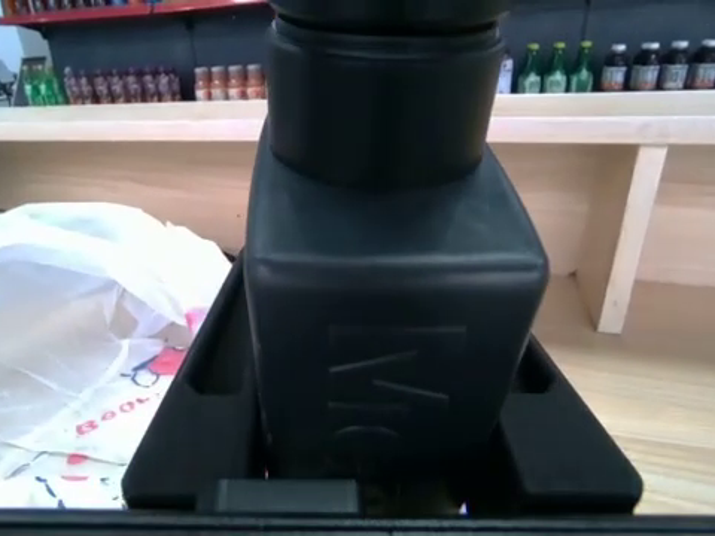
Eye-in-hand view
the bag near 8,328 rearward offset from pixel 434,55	32 cm
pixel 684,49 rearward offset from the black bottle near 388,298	147 cm
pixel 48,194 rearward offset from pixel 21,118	11 cm
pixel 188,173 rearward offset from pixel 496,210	51 cm
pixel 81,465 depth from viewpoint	30 cm
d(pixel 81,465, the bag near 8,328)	16 cm
